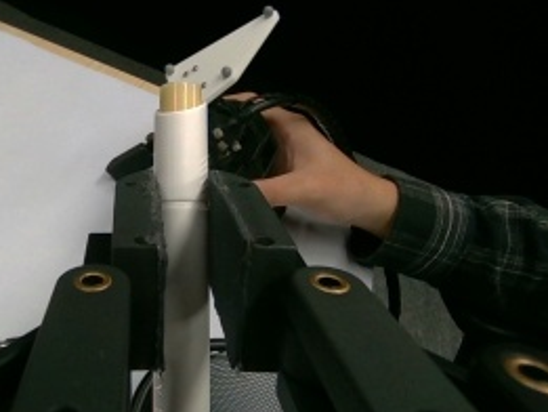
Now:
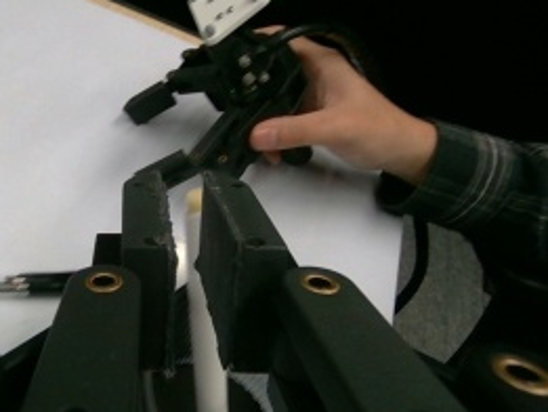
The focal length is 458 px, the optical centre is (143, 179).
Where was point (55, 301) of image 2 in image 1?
hidden
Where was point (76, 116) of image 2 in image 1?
[61, 176]
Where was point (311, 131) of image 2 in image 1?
[282, 192]
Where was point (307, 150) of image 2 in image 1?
[280, 208]
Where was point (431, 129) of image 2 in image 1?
[393, 187]
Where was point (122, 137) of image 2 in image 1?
[105, 196]
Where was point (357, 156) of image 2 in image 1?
[326, 214]
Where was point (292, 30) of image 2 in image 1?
[262, 102]
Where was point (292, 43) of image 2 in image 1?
[263, 112]
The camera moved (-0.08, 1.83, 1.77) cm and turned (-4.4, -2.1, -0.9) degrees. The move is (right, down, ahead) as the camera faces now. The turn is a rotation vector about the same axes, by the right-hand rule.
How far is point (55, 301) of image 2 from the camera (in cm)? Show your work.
Match in image 1: hidden, so can't triangulate
Depth ~ 26.6 cm
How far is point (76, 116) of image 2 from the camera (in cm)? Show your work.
Match in image 1: (61, 176)
Lens distortion: small
With the camera's turn undone = (61, 176) rotated by (4.4, 2.1, 0.9) degrees = (78, 140)
Disparity in y = 140 - 116 = 24 px
Pixels from centre = 140 - 179 = -39 px
Depth = (focal length * move down - pixels from centre * move ahead) / disparity = (458 * 1.83 - (-39) * 1.77) / 24 = (838.14 - (-69.03)) / 24 = 907.17 / 24 = 37.8 cm
